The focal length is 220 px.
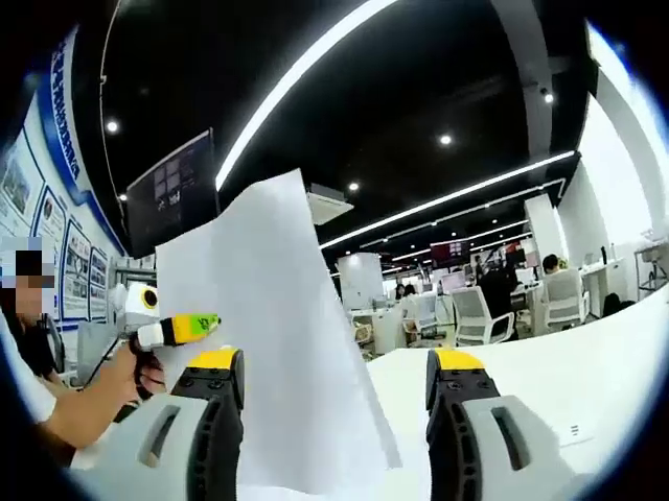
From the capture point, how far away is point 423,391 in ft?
1.463

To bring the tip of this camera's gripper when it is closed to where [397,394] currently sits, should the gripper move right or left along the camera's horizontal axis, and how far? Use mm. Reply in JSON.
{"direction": "right", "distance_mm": 153}

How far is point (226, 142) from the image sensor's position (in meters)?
2.191

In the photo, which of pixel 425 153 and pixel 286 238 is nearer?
pixel 286 238

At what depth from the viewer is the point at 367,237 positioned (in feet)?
19.193

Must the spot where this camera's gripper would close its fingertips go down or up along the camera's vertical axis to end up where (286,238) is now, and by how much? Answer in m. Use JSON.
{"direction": "up", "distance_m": 0.067}

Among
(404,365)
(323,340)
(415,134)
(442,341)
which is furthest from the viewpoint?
(442,341)

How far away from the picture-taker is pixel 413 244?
20.100 ft

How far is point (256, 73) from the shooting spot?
4.593ft

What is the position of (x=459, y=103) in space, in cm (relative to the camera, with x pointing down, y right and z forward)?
(-173.8, 144.4, 180.0)

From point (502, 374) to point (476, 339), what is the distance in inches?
64.51

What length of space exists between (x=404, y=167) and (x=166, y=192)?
3243 mm

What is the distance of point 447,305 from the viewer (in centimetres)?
337.3

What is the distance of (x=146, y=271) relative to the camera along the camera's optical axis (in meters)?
3.465

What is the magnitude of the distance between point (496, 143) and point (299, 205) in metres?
3.675

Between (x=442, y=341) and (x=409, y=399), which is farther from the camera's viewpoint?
(x=442, y=341)

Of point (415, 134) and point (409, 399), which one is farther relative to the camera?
point (415, 134)

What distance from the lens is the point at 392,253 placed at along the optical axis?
6.173 meters

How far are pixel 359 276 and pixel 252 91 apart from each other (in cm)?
513.6

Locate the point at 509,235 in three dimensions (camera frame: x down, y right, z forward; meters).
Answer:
(-0.562, 5.398, 5.204)

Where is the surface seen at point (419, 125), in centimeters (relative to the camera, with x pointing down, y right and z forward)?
(-159.4, 105.7, 225.8)

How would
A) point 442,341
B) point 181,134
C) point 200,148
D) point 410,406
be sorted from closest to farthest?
1. point 410,406
2. point 200,148
3. point 181,134
4. point 442,341

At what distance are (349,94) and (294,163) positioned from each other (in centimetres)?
132.3

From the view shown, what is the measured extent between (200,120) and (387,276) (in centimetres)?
570.4

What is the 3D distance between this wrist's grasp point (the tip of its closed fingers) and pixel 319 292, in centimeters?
4.5

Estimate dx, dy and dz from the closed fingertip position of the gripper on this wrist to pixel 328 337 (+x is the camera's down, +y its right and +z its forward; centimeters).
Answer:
(0.4, -1.6, 2.1)

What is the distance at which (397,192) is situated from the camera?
3.876m
